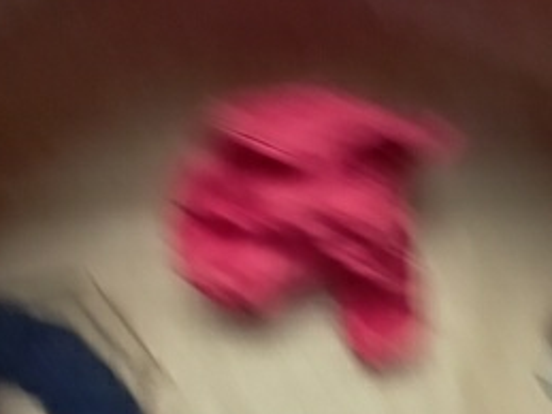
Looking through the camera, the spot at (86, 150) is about 0.17m away.
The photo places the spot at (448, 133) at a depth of 0.18m.
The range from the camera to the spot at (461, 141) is 0.18m.
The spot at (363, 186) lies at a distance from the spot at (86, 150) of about 0.07m.
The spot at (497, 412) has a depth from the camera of 0.16m.
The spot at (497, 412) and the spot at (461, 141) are 0.07m apart.
